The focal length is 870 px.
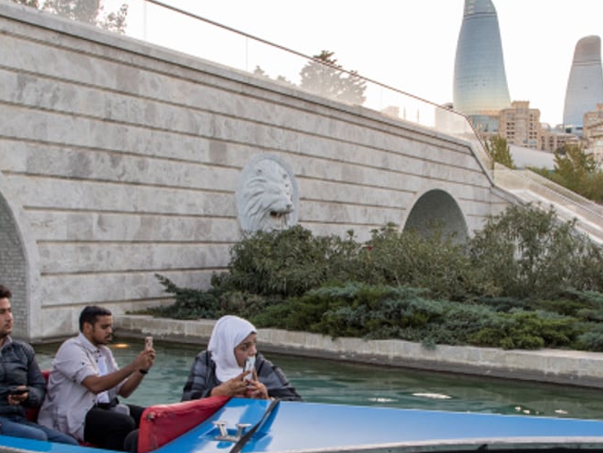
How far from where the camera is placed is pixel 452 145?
94.7ft

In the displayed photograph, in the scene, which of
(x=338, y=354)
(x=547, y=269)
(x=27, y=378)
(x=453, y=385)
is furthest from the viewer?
(x=547, y=269)

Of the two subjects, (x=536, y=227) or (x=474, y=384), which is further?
(x=536, y=227)

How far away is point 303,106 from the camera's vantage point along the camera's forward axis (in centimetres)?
2075

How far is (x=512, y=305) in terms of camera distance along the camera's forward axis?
1357 centimetres

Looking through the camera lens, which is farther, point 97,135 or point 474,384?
point 97,135

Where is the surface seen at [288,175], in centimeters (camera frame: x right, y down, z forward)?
(-27, -114, 1972)

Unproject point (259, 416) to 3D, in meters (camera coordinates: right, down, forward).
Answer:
(-0.24, 1.06, 4.85)

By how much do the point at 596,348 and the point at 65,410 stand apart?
286 inches

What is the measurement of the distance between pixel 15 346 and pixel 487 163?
27.5 meters

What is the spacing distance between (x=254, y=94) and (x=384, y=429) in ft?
49.7

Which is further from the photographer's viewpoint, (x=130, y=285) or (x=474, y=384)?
(x=130, y=285)

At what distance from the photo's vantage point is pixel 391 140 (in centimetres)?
2486

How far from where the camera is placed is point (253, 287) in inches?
625

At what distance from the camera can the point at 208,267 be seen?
689 inches

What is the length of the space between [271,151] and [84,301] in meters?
6.26

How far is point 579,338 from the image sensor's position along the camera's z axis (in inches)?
427

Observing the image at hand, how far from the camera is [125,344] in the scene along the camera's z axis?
13.8 metres

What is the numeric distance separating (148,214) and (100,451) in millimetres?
11608

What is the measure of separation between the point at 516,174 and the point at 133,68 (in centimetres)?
2064

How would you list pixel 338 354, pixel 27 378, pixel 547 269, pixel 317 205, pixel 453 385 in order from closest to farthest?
pixel 27 378 → pixel 453 385 → pixel 338 354 → pixel 547 269 → pixel 317 205

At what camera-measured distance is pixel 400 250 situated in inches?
583

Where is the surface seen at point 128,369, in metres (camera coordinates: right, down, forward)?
(-1.12, 0.93, 5.73)
